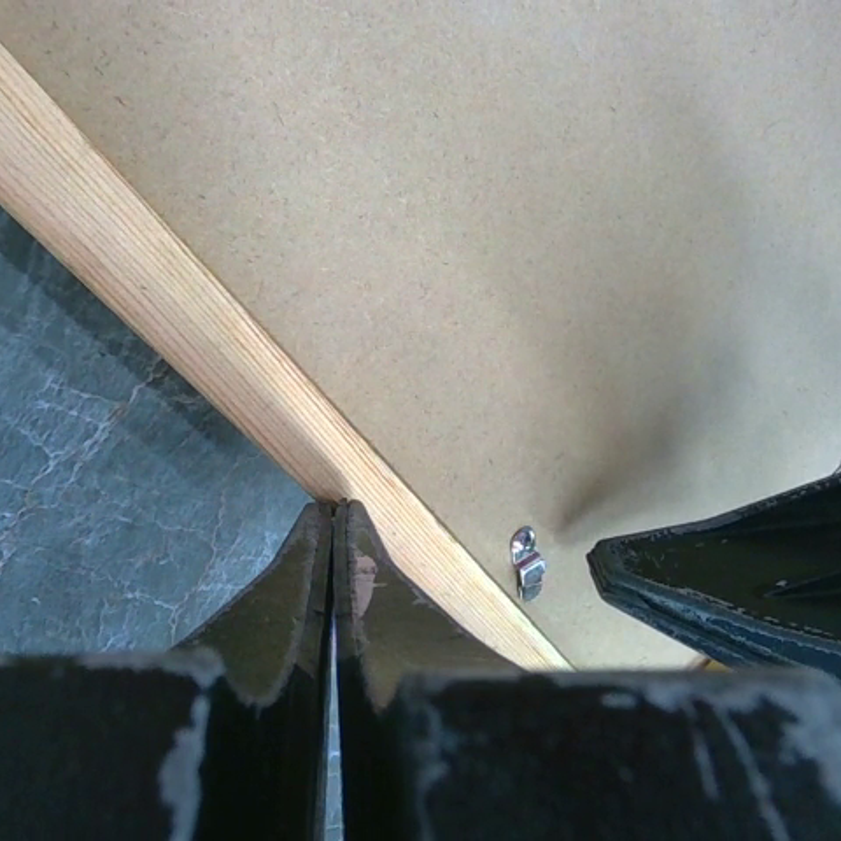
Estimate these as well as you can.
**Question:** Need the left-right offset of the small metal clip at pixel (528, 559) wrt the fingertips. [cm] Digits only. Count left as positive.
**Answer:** -5.0

